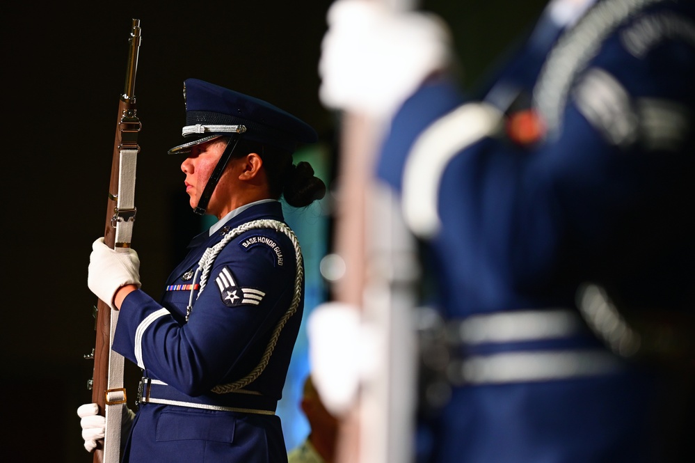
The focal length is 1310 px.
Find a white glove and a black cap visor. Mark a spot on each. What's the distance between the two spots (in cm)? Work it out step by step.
White glove: at (111, 270), depth ≈ 266.0 cm
Black cap visor: at (191, 144), depth ≈ 276.8 cm
Difference in the image plane ≈ 30.2 cm
Depth difference = 276.8 − 266.0 = 10.8 cm
Total distance = √(difference in the image plane² + depth difference²) = √(30.2² + 10.8²) = 32.1 cm
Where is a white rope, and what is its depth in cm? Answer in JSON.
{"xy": [284, 318], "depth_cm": 261.8}
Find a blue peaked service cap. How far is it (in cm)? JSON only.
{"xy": [236, 119], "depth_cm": 277.2}
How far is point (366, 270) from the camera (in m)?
1.563
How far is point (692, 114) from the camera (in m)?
1.662
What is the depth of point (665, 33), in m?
1.681
